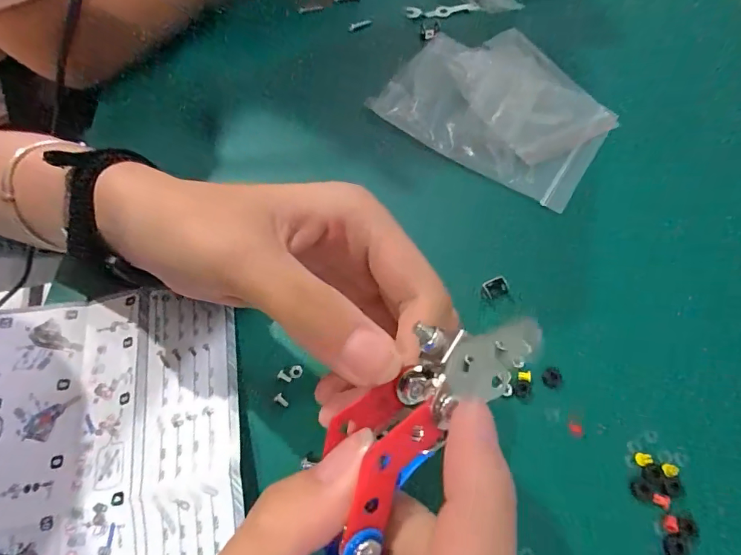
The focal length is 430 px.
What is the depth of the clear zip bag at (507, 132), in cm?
32.9
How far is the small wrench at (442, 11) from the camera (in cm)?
39.7
